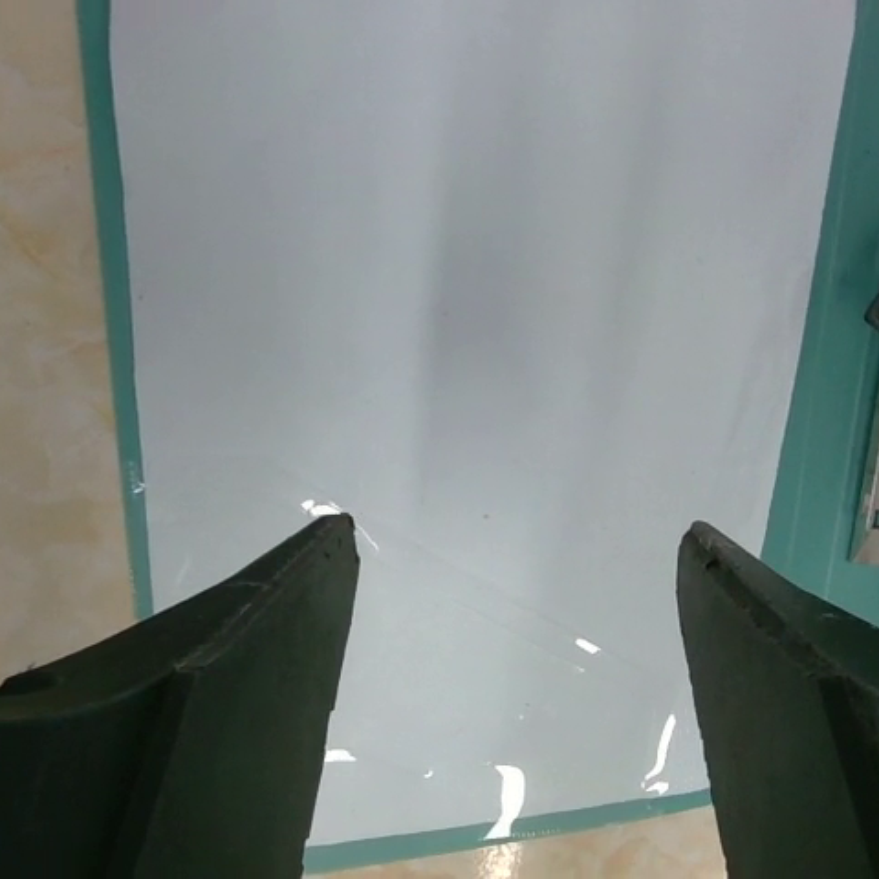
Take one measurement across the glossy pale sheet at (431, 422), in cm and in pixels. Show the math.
Physical size ≈ 21.4 cm
Edges: (141, 422), (782, 422)
Apparent size = 782 - 141 = 641 px
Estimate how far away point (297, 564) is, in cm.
11.6
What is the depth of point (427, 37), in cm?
22.2
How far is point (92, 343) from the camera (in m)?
0.220
